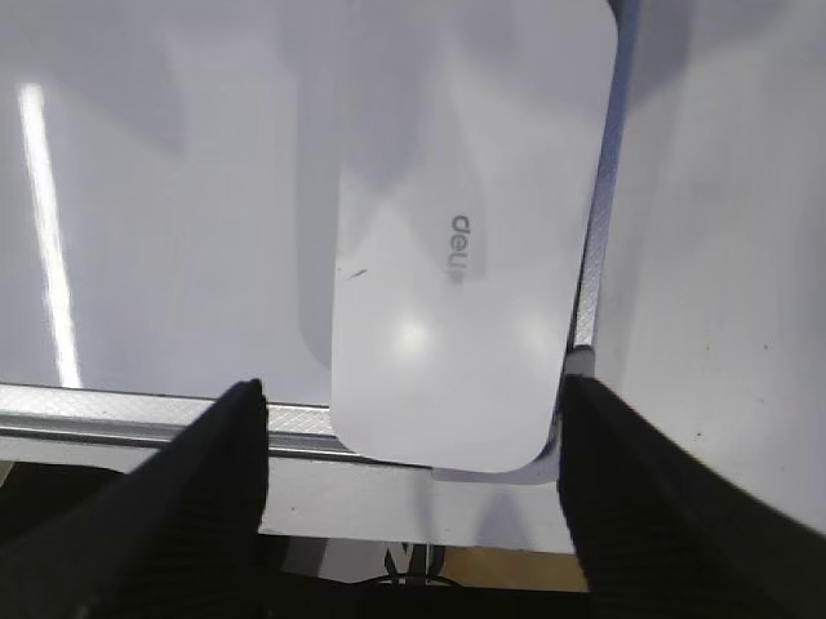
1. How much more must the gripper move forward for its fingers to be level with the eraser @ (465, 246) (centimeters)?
4.5 cm.
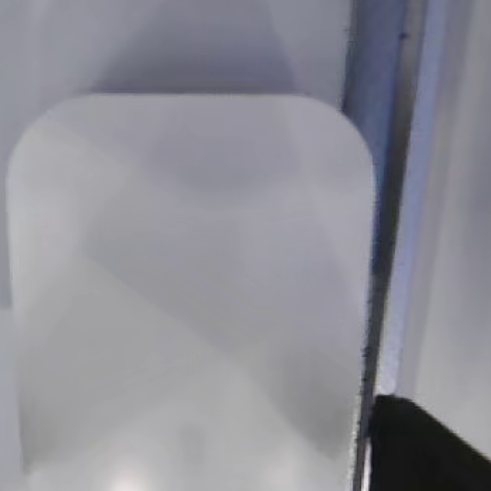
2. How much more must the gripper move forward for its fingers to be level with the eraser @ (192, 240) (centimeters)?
0.7 cm.
